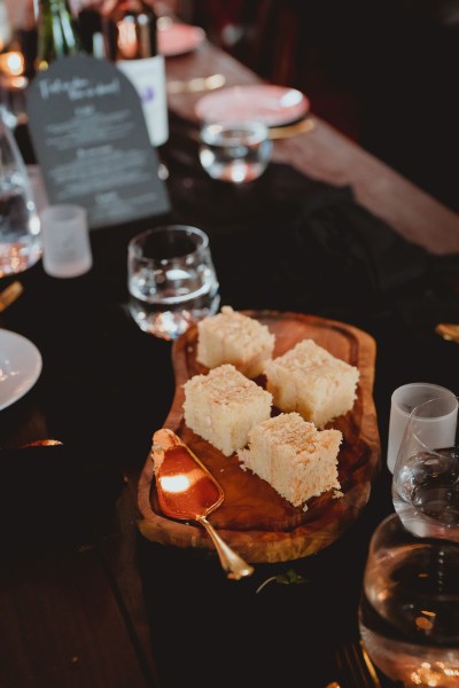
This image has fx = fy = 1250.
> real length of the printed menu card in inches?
7.8 in
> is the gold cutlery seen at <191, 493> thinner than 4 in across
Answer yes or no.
yes
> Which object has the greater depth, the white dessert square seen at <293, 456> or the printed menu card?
the printed menu card
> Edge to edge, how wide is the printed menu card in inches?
5.1 in
